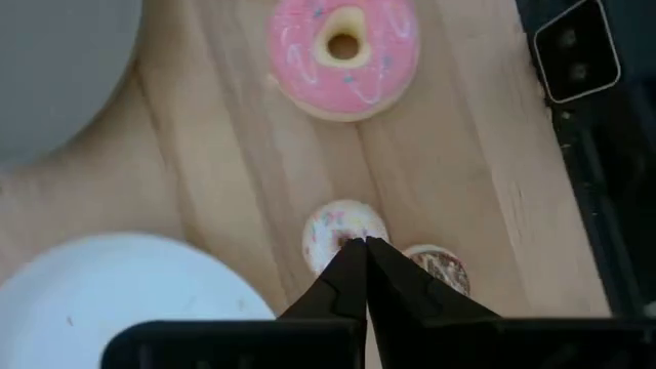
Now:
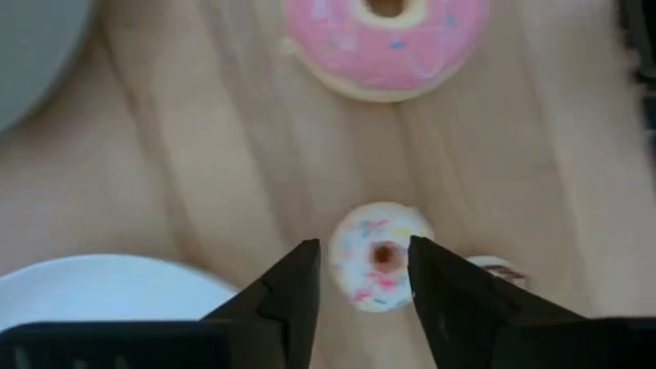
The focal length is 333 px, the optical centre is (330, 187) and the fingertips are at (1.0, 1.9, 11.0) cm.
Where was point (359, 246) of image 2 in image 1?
[322, 233]
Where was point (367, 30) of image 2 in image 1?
[326, 69]
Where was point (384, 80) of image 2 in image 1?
[339, 105]
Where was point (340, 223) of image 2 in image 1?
[311, 216]
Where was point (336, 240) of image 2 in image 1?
[307, 228]
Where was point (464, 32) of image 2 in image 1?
[401, 69]
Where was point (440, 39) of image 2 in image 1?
[380, 74]
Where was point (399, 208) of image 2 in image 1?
[357, 205]
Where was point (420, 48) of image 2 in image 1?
[366, 81]
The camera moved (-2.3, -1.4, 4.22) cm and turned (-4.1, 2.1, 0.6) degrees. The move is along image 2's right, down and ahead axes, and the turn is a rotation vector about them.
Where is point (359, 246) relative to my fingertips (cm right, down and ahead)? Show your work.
In image 1: (322, 233)
Lens distortion: small
Corrected for the turn = (322, 233) rotated by (4.1, -2.1, -0.6) degrees = (310, 209)
Shift in x = 310 − 359 = -49 px
Pixels from centre = 310 − 330 = -20 px
Depth = (focal length × move right − pixels from centre × move ahead) / shift = (333 × (-2.3) − (-20) × 4.22) / (-49) = (-765.9 − (-84.4)) / (-49) = -681.5 / (-49) = 13.9 cm
Right of the camera = (x − centre x) × depth / focal length = (359 − 330) × 13.9 / 333 = 1.2 cm
Down from the camera = (y − centre y) × depth / focal length = (246 − 187) × 13.9 / 333 = 2.5 cm
From the fingertips = (right, down, depth) − fingertips = (1.2, 2.5, 13.9) − (1.0, 1.9, 11.0) = (0.2, 0.6, 2.9) cm
Between the fingers? no
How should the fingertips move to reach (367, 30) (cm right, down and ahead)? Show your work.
In image 1: (326, 69)
Lens distortion: small
Corrected for the turn = (326, 69) rotated by (4.1, -2.1, -0.6) degrees = (312, 41)
Shift in x = 312 − 367 = -55 px
Pixels from centre = 312 − 330 = -18 px
Depth = (focal length × move right − pixels from centre × move ahead) / shift = (333 × (-2.3) − (-18) × 4.22) / (-55) = (-765.9 − (-75.96)) / (-55) = -689.94 / (-55) = 12.5 cm
Right of the camera = (x − centre x) × depth / focal length = (367 − 330) × 12.5 / 333 = 1.4 cm
Down from the camera = (y − centre y) × depth / focal length = (30 − 187) × 12.5 / 333 = -5.9 cm
From the fingertips = (right, down, depth) − fingertips = (1.4, -5.9, 12.5) − (1.0, 1.9, 11.0) = (0.4, -7.8, 1.5) cm
Between the fingers? no
